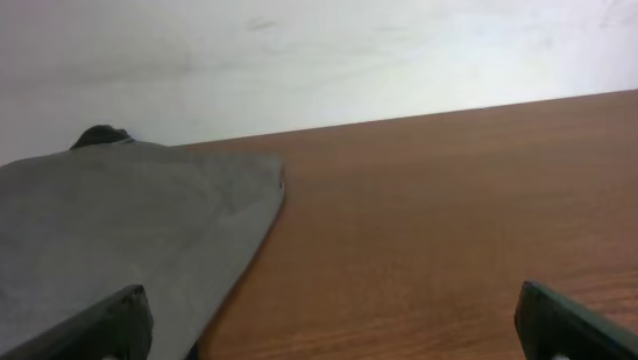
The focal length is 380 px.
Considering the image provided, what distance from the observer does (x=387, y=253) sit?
35.8 cm

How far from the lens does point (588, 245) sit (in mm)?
334

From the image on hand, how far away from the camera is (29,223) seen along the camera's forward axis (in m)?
0.404

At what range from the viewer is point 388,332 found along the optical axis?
0.933 ft

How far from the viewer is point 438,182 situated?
0.449 metres

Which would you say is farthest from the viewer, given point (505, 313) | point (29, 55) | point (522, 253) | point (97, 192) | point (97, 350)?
point (29, 55)

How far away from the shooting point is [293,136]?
60.7 cm

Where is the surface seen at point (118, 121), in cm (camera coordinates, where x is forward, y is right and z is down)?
(61.2, -31.9, -9.3)

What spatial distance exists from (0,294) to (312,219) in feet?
0.924

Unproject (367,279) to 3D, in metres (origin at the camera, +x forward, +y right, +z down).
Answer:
(0.333, 0.043, 0.087)

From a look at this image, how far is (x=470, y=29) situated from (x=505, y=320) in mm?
450

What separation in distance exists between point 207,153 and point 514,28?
0.511 metres

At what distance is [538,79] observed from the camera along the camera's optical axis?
0.608m

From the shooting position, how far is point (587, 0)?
0.547 m

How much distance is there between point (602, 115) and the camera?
1.817 feet

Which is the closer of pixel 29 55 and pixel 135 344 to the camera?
pixel 135 344

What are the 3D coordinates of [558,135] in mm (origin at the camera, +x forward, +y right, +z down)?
(516, 340, -63)

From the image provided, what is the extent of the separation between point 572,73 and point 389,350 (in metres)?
0.585

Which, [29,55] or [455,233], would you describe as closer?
[455,233]

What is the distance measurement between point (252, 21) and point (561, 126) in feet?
1.579

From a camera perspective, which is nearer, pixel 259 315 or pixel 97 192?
pixel 259 315

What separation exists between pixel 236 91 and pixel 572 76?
557 mm

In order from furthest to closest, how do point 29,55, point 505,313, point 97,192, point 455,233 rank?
1. point 29,55
2. point 97,192
3. point 455,233
4. point 505,313
